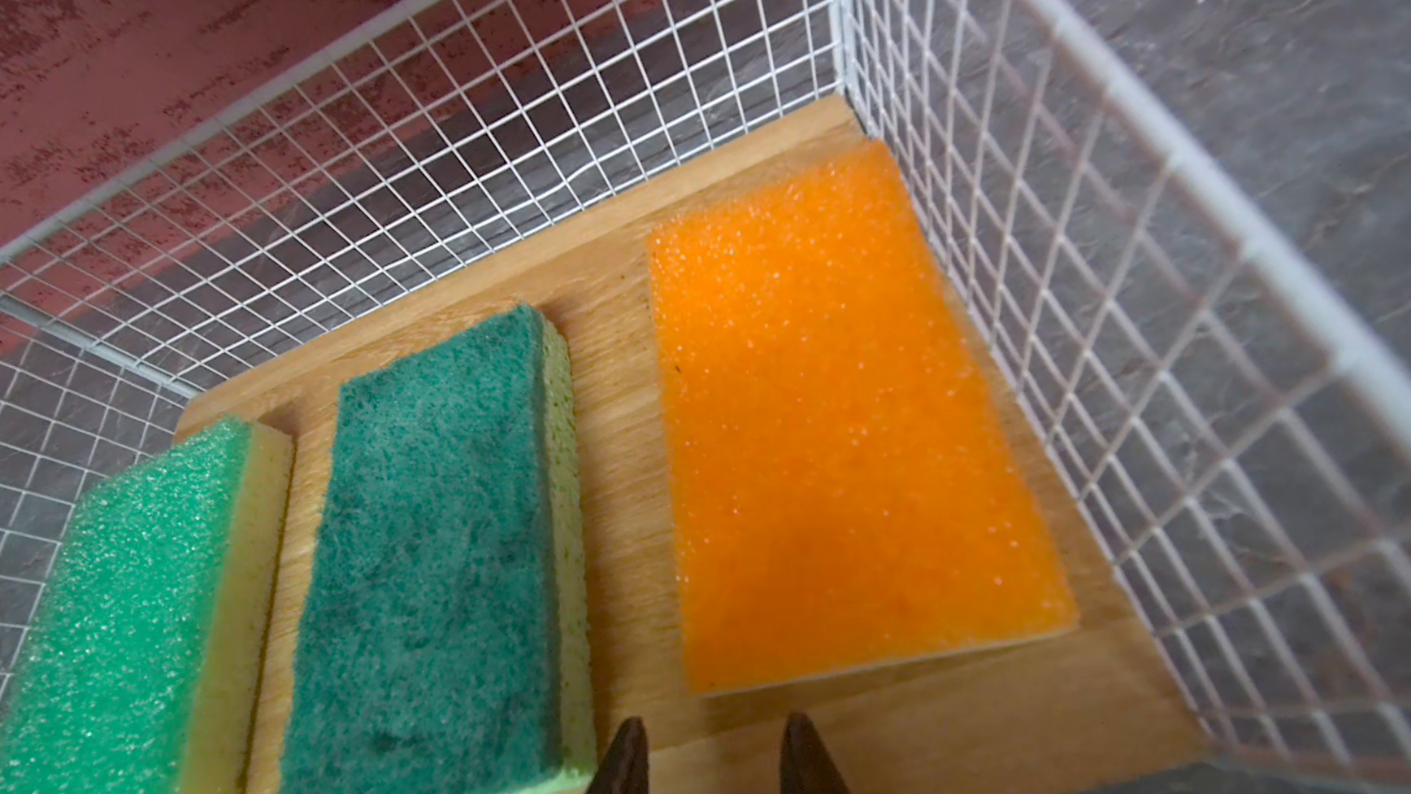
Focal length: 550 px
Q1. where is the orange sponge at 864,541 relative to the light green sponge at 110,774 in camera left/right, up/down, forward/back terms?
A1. Right by 17.8 cm, up by 6.1 cm, back by 3.5 cm.

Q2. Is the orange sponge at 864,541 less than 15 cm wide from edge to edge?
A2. Yes.

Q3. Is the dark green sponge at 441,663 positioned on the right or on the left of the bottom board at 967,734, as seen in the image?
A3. Left.

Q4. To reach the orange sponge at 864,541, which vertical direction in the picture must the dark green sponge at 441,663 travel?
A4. Up.

